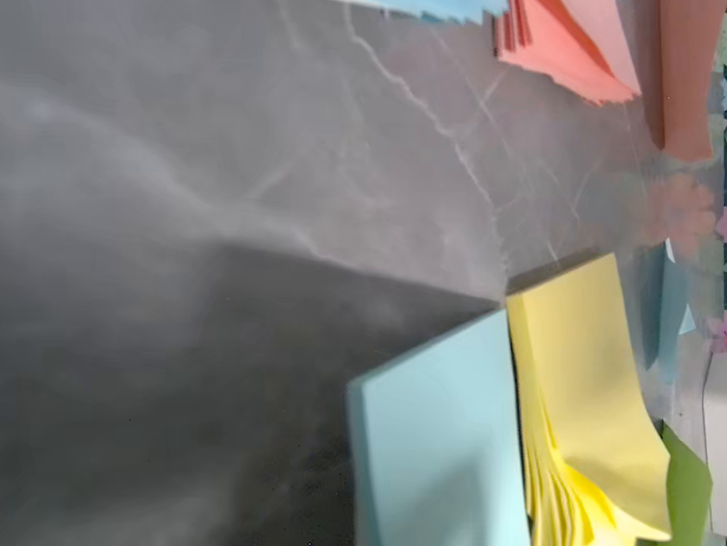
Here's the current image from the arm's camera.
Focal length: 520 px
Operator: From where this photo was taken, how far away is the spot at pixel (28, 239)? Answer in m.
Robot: 0.059 m
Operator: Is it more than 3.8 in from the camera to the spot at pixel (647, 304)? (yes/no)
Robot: yes
